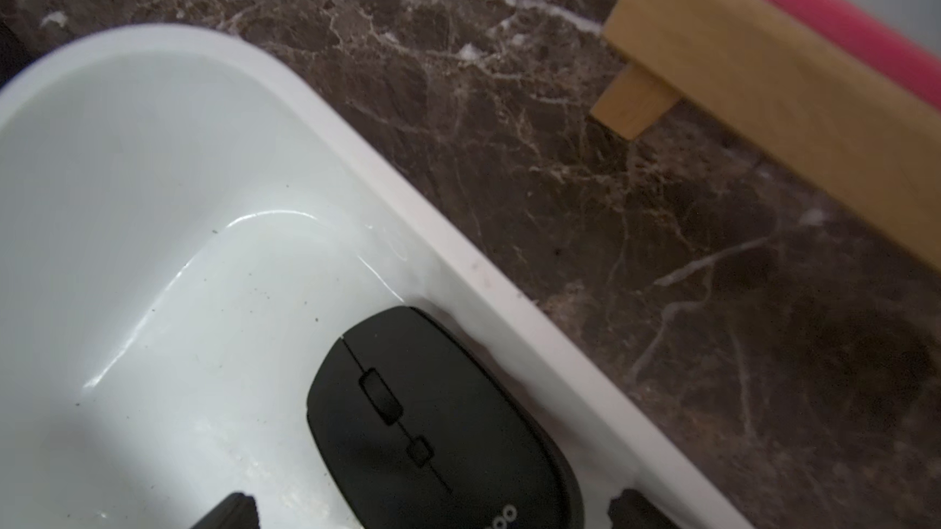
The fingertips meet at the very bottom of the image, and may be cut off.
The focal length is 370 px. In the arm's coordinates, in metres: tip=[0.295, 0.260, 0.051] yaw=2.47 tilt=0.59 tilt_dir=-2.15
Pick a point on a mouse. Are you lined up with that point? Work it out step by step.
Mouse: pixel (441, 465)
Going straight down, the gripper lands at: (431, 502)
Error right in the picture: about 0.003 m
Error up in the picture: about 0.010 m
Picture right, in the arm's axes = (cos(yaw), sin(yaw)) = (cos(2.47), sin(2.47)) = (-0.783, 0.622)
Picture up, in the arm's axes = (-sin(yaw), cos(yaw)) = (-0.622, -0.783)
Move = error right * picture right + error up * picture up = 0.003 * (-0.783, 0.622) + 0.010 * (-0.622, -0.783) = (-0.009, -0.006) m
Target = tip + move = (0.295, 0.260) + (-0.009, -0.006) = (0.286, 0.254) m
Length of the move = sqrt((-0.009)^2 + (-0.006)^2) = 0.011 m
Lined up (within 0.02 m)? 0.011 < 0.02, so yes
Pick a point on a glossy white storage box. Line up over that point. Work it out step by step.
Glossy white storage box: pixel (81, 176)
Going straight down, the gripper lands at: (431, 502)
Error right in the picture: about -0.092 m
Error up in the picture: about 0.080 m
Picture right, in the arm's axes = (cos(yaw), sin(yaw)) = (cos(2.47), sin(2.47)) = (-0.783, 0.622)
Picture up, in the arm's axes = (-sin(yaw), cos(yaw)) = (-0.622, -0.783)
Move = error right * picture right + error up * picture up = -0.092 * (-0.783, 0.622) + 0.080 * (-0.622, -0.783) = (0.022, -0.120) m
Target = tip + move = (0.295, 0.260) + (0.022, -0.120) = (0.317, 0.140) m
Length of the move = sqrt(0.022^2 + (-0.120)^2) = 0.122 m
Lined up before moving (within 0.02 m)? 0.122 >= 0.02, so no
